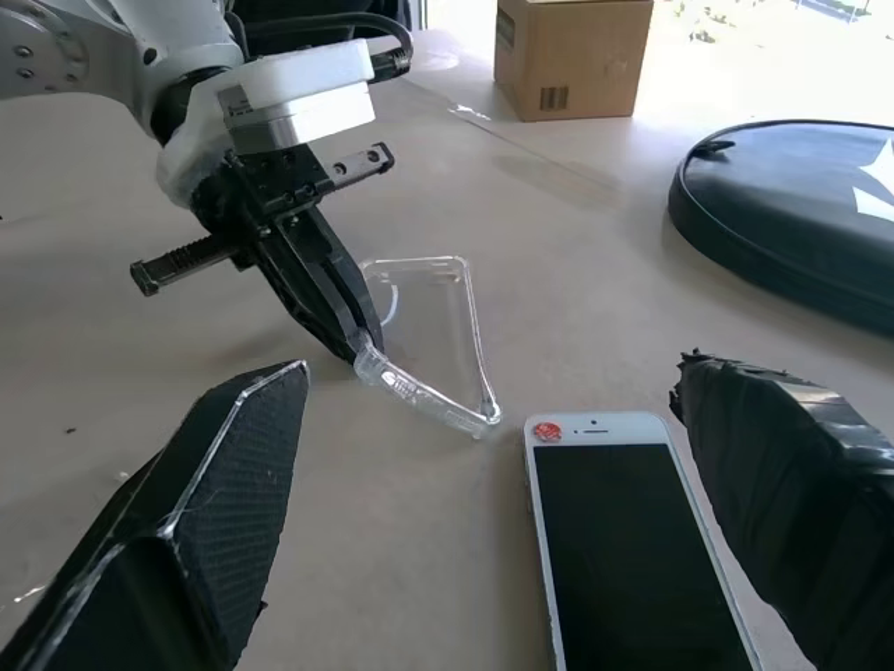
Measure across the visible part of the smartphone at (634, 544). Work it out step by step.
Actual span ≈ 5.8 cm
Edges: (540, 559), (708, 534)
Apparent span = sqrt((708 - 540)^2 + (559 - 534)^2) = 170 px
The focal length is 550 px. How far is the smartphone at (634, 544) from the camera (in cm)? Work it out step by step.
Depth = focal length * actual span / apparent span = 550 * 5.8 / 170 = 18.8 cm
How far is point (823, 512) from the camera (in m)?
0.063
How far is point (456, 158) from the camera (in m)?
0.429
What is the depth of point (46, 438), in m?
0.222
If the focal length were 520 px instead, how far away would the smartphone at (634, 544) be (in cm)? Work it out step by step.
Depth = focal length * actual span / apparent span = 520 * 5.8 / 170 = 17.7 cm
